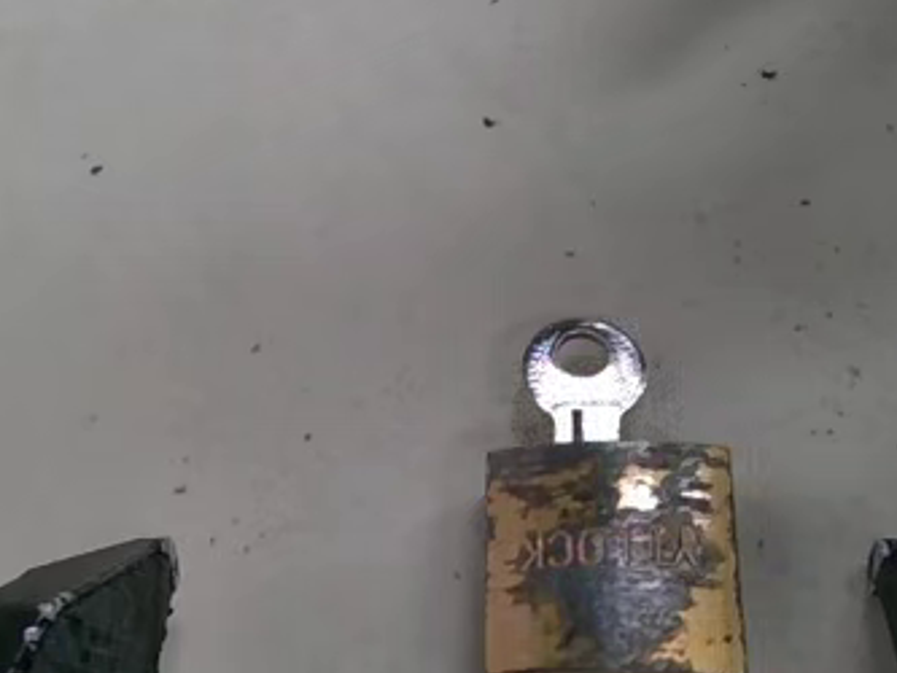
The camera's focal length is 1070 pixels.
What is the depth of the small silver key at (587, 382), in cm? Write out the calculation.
Actual size ≈ 1.2 cm
Edges: (526, 382), (645, 382)
Apparent size = 645 − 526 = 119 px
Distance = focal length × actual size / apparent size = 1070 × 1.2 / 119 = 10.8 cm
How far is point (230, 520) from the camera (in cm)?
11.5
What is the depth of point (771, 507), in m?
0.107
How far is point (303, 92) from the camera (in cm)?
13.6
